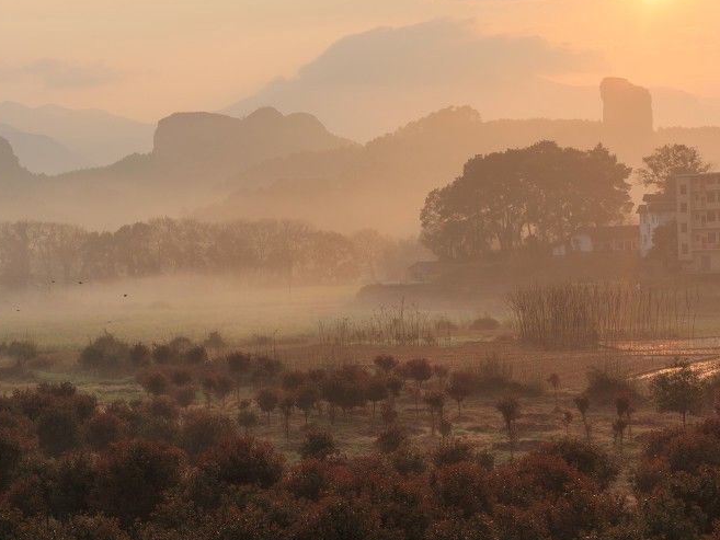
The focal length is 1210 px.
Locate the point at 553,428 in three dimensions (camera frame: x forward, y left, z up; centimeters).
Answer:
(5654, -899, -737)

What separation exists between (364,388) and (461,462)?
22.6 meters

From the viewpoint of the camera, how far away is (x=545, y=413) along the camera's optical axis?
6076cm

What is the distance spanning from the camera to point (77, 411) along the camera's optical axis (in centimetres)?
5536

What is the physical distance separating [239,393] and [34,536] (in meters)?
41.3

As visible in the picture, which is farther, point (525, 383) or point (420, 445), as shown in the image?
point (525, 383)

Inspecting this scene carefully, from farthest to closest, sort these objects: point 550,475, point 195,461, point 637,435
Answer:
point 637,435
point 195,461
point 550,475

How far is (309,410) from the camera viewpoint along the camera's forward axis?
6225 cm

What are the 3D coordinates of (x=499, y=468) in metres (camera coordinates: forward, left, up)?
(40.97, -4.67, -6.66)

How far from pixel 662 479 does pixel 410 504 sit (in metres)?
8.34

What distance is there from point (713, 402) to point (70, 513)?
34.0 meters

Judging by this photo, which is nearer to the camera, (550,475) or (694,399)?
(550,475)

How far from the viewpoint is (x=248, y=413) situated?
5964 centimetres

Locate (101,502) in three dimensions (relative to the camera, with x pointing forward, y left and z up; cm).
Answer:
(3894, 826, -743)

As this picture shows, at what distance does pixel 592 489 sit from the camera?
35093 mm

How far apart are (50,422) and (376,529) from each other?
25202mm

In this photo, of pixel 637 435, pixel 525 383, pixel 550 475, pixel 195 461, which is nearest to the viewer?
pixel 550 475

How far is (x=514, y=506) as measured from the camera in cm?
3415

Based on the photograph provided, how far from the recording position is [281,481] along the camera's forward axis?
3924 centimetres

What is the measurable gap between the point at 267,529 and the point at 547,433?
2606 cm

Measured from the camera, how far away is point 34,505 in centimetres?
3780

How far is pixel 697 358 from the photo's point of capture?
7827 cm
